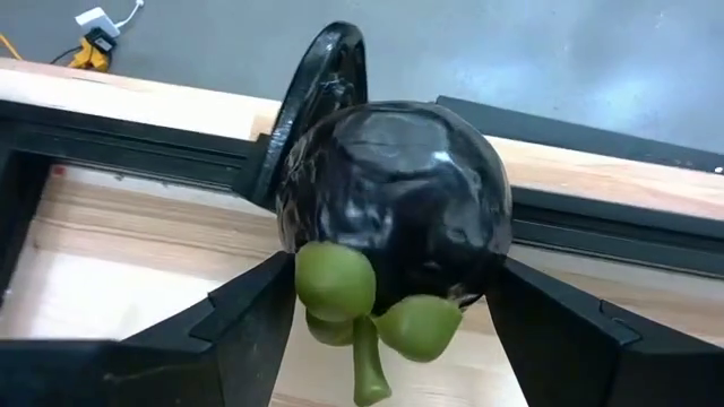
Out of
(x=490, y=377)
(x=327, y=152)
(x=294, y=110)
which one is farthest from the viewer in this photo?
(x=490, y=377)

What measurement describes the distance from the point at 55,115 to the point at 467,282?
16.8 centimetres

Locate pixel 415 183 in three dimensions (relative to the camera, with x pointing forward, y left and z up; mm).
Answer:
(84, -12, 5)

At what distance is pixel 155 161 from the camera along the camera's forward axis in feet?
0.47

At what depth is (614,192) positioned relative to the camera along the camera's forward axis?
14.5 centimetres

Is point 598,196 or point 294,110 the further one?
point 598,196

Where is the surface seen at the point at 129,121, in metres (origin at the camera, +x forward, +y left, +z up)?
(0.146, 0.095, 0.034)

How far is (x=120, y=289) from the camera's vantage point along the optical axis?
150mm

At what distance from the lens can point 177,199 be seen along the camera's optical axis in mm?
156

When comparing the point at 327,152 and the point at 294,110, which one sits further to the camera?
the point at 294,110

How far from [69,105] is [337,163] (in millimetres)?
138

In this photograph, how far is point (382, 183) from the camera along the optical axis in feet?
0.28

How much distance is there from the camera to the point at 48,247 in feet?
0.50

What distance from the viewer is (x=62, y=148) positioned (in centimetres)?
14.1

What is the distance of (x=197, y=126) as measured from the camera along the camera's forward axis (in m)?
0.15

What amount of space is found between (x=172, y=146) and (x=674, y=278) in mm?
205

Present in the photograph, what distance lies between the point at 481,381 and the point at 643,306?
0.07 meters

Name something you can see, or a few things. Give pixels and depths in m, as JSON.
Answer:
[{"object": "dark round fruit", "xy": [389, 209], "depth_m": 0.084}]
